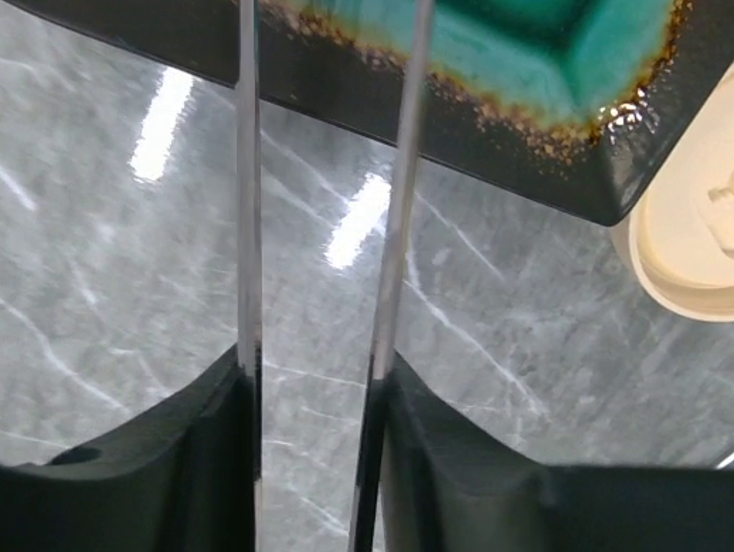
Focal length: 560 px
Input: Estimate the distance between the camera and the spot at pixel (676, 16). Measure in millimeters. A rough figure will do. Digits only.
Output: 171
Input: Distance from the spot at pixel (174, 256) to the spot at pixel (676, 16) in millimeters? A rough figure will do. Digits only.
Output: 187
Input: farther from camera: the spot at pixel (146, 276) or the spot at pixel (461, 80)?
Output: spot at pixel (146, 276)
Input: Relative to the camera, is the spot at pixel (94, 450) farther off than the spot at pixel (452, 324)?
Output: No.
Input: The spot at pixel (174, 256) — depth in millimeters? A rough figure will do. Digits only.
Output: 213
